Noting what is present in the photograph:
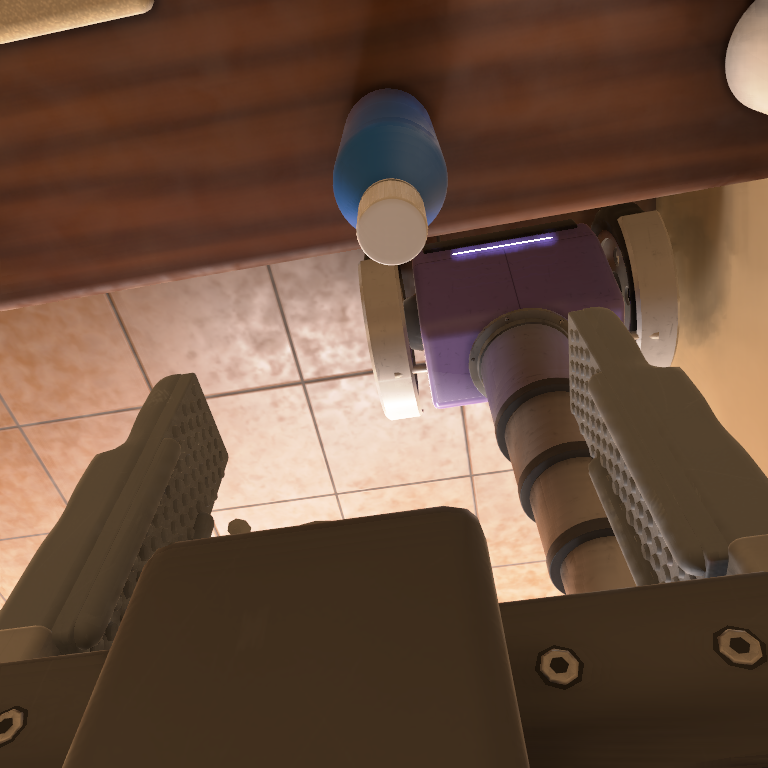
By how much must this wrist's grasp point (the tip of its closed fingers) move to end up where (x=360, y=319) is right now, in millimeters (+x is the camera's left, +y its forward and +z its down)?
(55, 1300, -152)

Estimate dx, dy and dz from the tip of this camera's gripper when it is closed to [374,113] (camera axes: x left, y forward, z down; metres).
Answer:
(0.006, 0.219, -0.165)

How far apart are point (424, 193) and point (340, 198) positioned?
0.176 feet

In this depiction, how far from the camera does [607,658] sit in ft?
0.209

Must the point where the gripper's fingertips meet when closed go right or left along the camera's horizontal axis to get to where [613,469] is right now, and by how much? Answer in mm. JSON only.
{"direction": "right", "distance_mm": 45}

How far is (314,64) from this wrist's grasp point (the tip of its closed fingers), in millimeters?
380

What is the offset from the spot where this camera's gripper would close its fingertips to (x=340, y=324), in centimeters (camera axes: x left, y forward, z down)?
(10.3, 130.7, -14.1)

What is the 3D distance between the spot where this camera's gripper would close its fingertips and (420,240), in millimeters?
157

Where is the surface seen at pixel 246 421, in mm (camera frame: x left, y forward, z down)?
(356, 1617, 97)

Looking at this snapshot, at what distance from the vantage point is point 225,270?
1.788 feet

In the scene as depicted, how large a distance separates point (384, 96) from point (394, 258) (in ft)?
0.601

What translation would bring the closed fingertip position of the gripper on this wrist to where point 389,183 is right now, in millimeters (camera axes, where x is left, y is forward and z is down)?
(-2, 146, -99)

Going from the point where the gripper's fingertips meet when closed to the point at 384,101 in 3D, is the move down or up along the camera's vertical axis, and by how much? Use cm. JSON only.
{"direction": "up", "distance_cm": 18.6}

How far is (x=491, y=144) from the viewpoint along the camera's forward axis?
1.588 feet

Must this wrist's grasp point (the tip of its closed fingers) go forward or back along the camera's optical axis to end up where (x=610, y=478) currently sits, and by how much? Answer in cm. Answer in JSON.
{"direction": "back", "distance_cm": 2.9}

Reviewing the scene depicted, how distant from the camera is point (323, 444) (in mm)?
1658

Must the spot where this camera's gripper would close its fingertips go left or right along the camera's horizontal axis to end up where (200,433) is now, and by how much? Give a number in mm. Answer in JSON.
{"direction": "left", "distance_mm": 45}

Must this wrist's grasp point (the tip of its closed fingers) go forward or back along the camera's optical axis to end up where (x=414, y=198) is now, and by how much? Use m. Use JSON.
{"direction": "forward", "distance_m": 0.139}

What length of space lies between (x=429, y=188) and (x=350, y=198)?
43mm

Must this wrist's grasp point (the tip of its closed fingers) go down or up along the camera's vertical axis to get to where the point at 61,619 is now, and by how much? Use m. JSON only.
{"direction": "down", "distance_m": 0.035}
